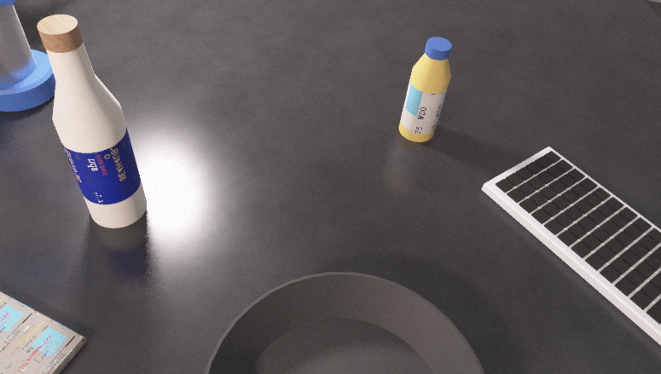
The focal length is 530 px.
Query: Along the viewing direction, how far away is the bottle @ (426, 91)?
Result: 64.6 centimeters
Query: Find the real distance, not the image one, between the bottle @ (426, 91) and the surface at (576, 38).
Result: 44.6 centimeters
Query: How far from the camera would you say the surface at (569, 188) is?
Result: 65.3 centimeters
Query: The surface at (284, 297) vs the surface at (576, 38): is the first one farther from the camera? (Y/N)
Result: N
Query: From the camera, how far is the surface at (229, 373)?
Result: 45.5 centimeters
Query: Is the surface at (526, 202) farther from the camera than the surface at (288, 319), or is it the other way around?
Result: the surface at (526, 202)
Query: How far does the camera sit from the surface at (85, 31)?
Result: 81.8 centimeters
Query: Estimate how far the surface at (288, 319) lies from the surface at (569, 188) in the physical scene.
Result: 39.0 centimeters
